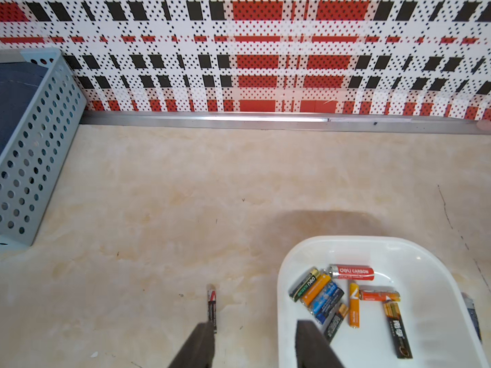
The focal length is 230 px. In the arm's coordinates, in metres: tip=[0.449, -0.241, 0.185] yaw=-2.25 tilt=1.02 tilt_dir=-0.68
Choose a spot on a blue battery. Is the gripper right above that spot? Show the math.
Blue battery: pixel (326, 294)
Going straight down, the gripper lands at: (253, 345)
Offset right in the picture ~ 0.083 m
Offset up in the picture ~ 0.047 m
Picture right, in the arm's axes = (cos(yaw), sin(yaw)) = (cos(-2.25), sin(-2.25)) = (-0.628, -0.778)
Picture up, in the arm's axes = (-sin(yaw), cos(yaw)) = (0.778, -0.628)
Move = offset right * picture right + offset up * picture up = 0.083 * (-0.628, -0.778) + 0.047 * (0.778, -0.628) = (-0.016, -0.094) m
New position = tip + move = (0.449, -0.241) + (-0.016, -0.094) = (0.433, -0.335) m
Length of the move = sqrt((-0.016)**2 + (-0.094)**2) = 0.095 m
Lined up (within 0.02 m)? 0.095 >= 0.02, so no
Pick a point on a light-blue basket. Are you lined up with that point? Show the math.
Light-blue basket: pixel (0, 223)
Going straight down, the gripper lands at: (253, 345)
Offset right in the picture ~ -0.288 m
Offset up in the picture ~ 0.112 m
Picture right, in the arm's axes = (cos(yaw), sin(yaw)) = (cos(-2.25), sin(-2.25)) = (-0.628, -0.778)
Picture up, in the arm's axes = (-sin(yaw), cos(yaw)) = (0.778, -0.628)
Move = offset right * picture right + offset up * picture up = -0.288 * (-0.628, -0.778) + 0.112 * (0.778, -0.628) = (0.268, 0.154) m
New position = tip + move = (0.449, -0.241) + (0.268, 0.154) = (0.717, -0.087) m
Length of the move = sqrt(0.268**2 + 0.154**2) = 0.309 m
Lined up (within 0.02 m)? 0.309 >= 0.02, so no
